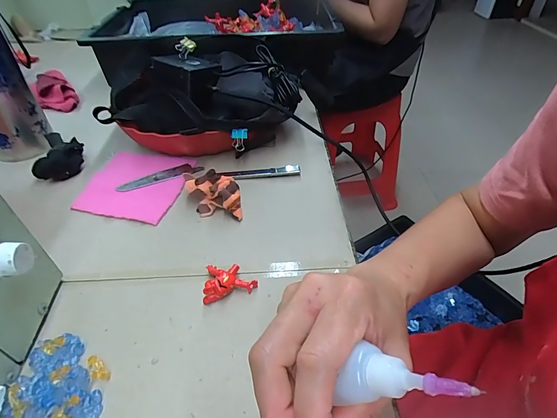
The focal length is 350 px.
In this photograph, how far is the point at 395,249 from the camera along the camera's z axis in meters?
0.289

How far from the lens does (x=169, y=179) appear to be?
0.434m

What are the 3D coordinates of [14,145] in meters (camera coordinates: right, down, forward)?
(-0.355, -0.085, 0.466)

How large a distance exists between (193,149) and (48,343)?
26.3 centimetres

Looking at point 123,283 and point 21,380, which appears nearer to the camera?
point 21,380

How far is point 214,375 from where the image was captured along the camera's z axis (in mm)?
263

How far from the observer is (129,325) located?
0.294m

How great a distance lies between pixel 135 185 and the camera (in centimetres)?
42.4

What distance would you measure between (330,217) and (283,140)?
159mm

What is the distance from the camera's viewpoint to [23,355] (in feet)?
0.889

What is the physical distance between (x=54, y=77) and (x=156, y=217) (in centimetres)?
44.0

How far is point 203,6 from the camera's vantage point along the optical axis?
75.7 cm

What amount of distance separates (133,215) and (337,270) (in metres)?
0.232

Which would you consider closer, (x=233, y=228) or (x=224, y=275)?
(x=224, y=275)

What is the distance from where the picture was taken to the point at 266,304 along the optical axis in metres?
0.310

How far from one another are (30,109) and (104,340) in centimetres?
35.1

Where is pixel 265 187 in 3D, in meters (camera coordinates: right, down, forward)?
(-0.015, -0.027, 0.429)

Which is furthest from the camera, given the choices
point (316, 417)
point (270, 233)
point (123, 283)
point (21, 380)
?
point (270, 233)

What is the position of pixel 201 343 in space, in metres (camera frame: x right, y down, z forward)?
(-0.062, 0.109, 0.281)

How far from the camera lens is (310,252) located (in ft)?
1.155

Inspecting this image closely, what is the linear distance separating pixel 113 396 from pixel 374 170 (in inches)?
47.31

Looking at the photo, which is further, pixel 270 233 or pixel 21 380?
pixel 270 233

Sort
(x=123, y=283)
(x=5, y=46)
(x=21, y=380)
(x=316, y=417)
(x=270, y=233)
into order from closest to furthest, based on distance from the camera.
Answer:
(x=316, y=417) < (x=21, y=380) < (x=123, y=283) < (x=270, y=233) < (x=5, y=46)
